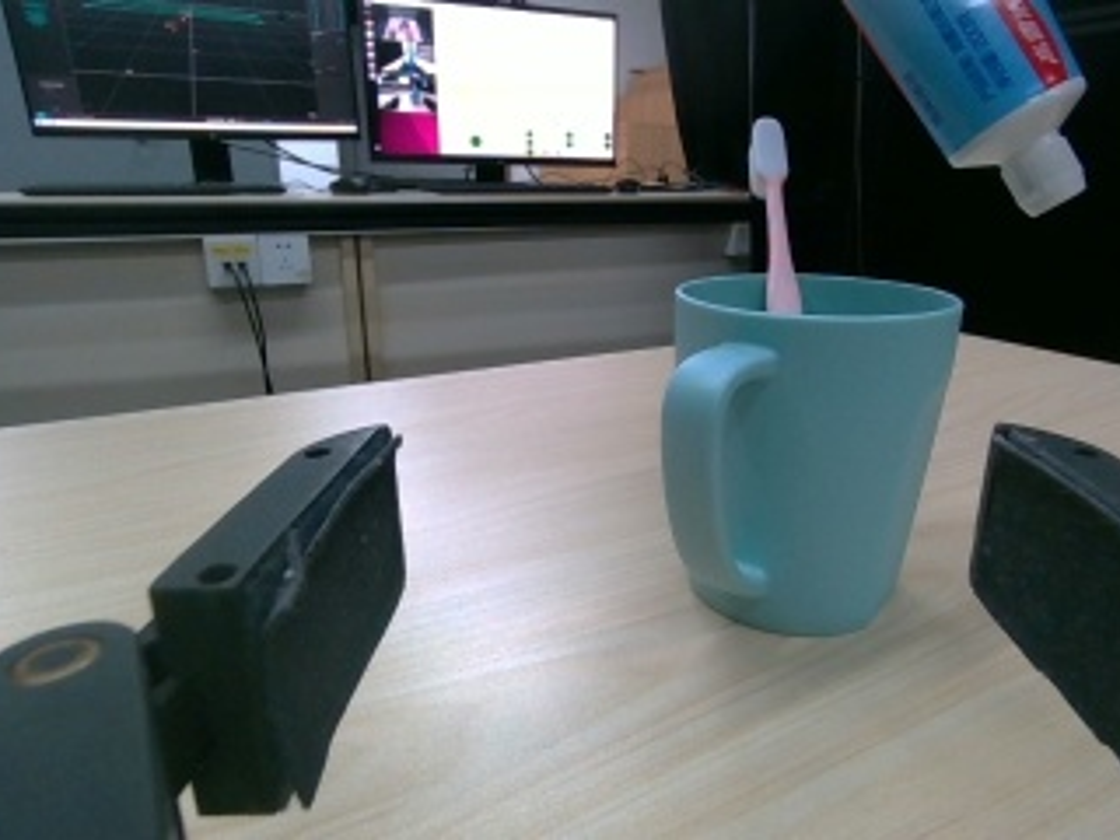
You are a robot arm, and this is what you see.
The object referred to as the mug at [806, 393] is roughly 4.9 inches long.
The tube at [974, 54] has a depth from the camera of 7.9 inches.
